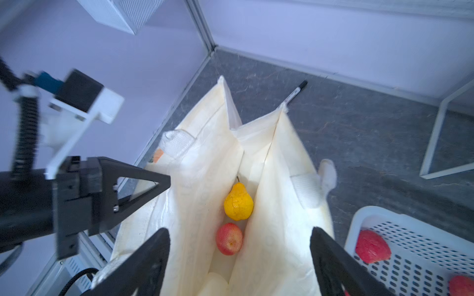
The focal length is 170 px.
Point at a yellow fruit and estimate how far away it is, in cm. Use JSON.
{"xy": [239, 202], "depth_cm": 38.2}
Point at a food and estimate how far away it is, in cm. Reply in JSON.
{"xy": [372, 250], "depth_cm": 30.0}
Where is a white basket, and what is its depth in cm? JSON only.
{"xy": [432, 256], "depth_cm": 29.3}
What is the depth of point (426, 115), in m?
0.411
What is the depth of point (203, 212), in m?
0.336
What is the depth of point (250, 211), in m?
0.394
